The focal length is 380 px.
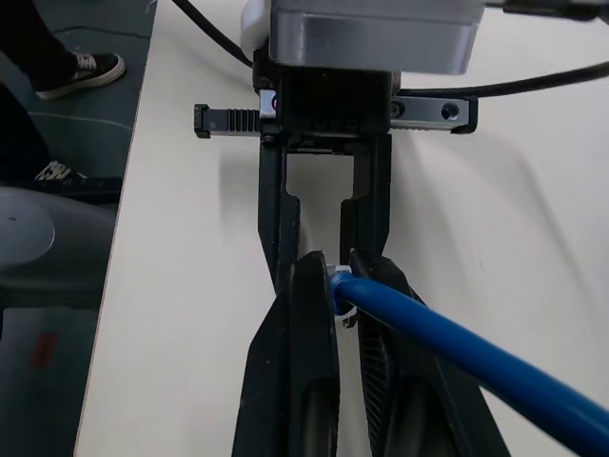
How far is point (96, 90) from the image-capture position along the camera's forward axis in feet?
3.45

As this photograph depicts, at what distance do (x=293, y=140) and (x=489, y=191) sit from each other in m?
0.12

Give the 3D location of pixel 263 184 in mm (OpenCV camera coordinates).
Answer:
(-13, -16, 132)

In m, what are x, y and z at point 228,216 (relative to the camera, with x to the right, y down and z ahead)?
(-0.034, -0.006, 0.179)

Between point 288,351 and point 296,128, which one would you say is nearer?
point 288,351

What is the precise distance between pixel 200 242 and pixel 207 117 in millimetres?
57

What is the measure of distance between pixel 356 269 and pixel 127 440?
119 mm

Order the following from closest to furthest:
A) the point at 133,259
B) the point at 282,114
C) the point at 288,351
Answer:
the point at 288,351 → the point at 282,114 → the point at 133,259

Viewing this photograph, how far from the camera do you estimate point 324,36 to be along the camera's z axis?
77mm

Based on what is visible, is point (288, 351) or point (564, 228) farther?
point (564, 228)

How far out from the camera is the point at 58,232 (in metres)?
0.30

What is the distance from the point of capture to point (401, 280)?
3.04 inches

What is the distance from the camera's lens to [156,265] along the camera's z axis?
169 mm

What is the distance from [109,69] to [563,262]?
3.859 feet

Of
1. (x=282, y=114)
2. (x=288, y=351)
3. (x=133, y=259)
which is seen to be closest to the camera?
(x=288, y=351)

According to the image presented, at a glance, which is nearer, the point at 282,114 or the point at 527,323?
the point at 282,114

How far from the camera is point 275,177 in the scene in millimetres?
131

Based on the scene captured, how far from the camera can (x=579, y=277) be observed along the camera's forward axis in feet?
0.60

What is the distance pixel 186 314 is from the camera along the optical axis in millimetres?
160

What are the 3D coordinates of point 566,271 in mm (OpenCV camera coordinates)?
(132, 21, 183)

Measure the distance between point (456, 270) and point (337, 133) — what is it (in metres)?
0.10

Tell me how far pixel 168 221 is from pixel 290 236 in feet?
0.24

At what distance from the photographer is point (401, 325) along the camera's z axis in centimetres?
6.2
